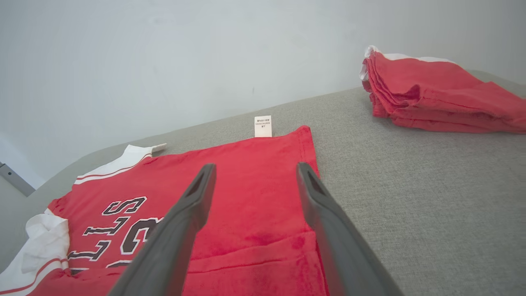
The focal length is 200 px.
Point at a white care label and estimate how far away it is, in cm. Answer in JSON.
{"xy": [261, 120], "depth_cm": 29.8}
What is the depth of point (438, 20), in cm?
44.2
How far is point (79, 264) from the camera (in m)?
0.212
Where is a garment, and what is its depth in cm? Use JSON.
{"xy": [254, 258], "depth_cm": 16.2}
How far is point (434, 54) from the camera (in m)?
0.480
